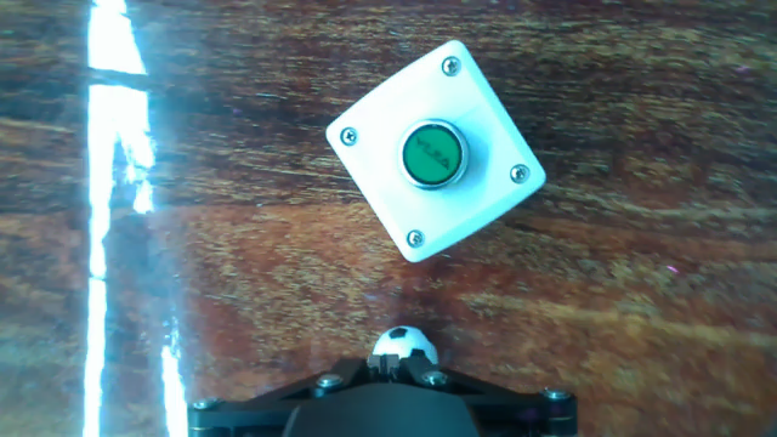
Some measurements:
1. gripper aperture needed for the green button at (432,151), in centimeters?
roughly 2.5 cm
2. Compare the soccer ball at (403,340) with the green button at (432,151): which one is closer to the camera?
the green button
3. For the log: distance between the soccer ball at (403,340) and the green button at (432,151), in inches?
roughly 4.5 in
